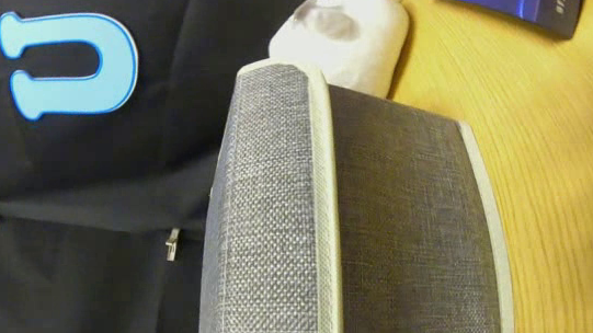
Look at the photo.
Operator: what depth is the white shoe at x=342, y=33 at
a) 64.9 cm
b) 7.3 cm
c) 15.1 cm
d) 31.4 cm
Robot: d)
Operator: In this picture, how far from the camera is the grey fabric storage box at x=413, y=279?
a) 9.7 cm
b) 16.1 cm
Robot: b)
Operator: How far from the black cloth wall at x=30, y=323 is the grey fabric storage box at x=413, y=279?
a) 52.9 cm
b) 232.2 cm
c) 25.3 cm
d) 110.9 cm
Robot: d)
Operator: which is deeper the black cloth wall at x=30, y=323 or the point at x=355, y=288
a) the black cloth wall at x=30, y=323
b) the point at x=355, y=288
Robot: a)
Operator: Distance of the point at x=80, y=309 from the lens?
a) 17.5 cm
b) 8.0 cm
c) 82.8 cm
d) 38.0 cm
Robot: c)
